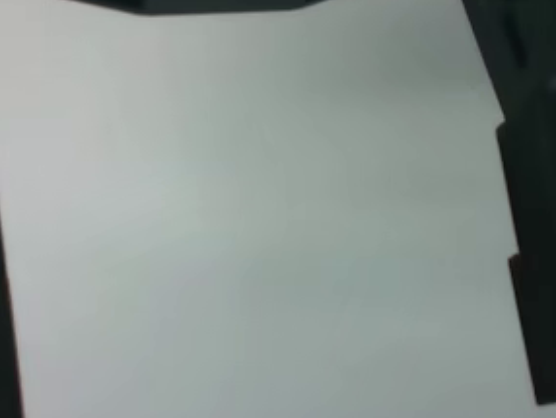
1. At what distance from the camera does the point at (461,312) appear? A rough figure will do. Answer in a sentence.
The estimated depth of the point at (461,312) from the camera is 28 cm.
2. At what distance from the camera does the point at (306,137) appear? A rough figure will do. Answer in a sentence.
The estimated depth of the point at (306,137) from the camera is 31 cm.
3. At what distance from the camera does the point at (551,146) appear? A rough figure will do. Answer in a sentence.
The estimated depth of the point at (551,146) from the camera is 15 cm.
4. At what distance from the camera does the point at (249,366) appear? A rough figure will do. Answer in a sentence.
The estimated depth of the point at (249,366) from the camera is 28 cm.
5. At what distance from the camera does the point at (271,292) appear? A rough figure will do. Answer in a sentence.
The estimated depth of the point at (271,292) from the camera is 29 cm.
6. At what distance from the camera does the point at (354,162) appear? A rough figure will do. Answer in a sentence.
The estimated depth of the point at (354,162) from the camera is 30 cm.
